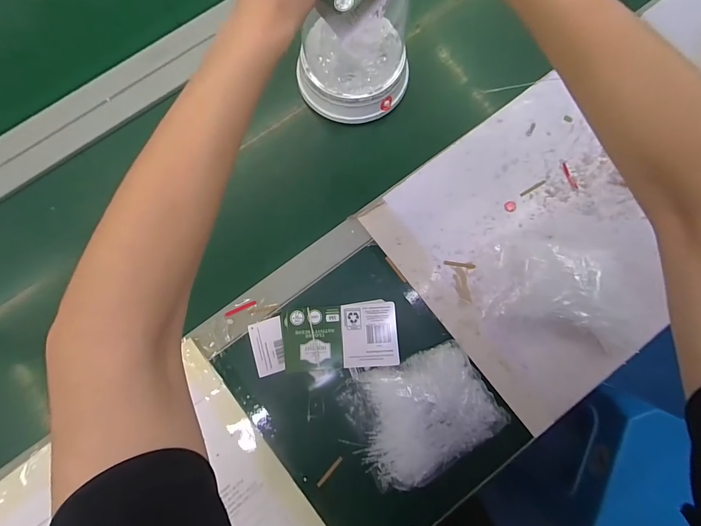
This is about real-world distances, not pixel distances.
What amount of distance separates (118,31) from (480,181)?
84.2cm

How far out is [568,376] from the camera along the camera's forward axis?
39.1 cm

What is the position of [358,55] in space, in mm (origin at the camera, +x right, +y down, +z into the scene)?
(10, -265, 431)

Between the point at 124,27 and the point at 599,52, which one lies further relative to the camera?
the point at 124,27

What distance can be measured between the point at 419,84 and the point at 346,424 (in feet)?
2.618

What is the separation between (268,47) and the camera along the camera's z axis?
0.246 meters

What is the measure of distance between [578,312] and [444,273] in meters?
0.151

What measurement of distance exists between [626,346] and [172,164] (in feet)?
1.609

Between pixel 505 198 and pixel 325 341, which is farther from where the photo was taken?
pixel 505 198

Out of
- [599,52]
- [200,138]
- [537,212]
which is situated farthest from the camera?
[537,212]

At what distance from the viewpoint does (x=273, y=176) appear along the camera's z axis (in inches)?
18.07

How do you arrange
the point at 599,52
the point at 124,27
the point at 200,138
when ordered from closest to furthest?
the point at 200,138 → the point at 599,52 → the point at 124,27

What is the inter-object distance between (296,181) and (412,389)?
1.002 ft

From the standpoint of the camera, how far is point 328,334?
0.389 m

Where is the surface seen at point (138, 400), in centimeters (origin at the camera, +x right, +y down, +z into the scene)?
(-11.1, 7.2, 17.7)

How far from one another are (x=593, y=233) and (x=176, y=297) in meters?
0.475

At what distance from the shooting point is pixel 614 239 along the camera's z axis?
0.421 metres

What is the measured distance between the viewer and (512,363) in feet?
1.315

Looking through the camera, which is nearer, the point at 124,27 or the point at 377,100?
the point at 377,100

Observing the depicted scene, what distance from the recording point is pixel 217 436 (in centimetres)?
38.4

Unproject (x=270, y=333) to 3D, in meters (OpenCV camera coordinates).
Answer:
(-0.096, 0.085, 0.405)

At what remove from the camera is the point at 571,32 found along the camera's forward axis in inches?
9.65

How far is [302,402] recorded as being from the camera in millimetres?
392
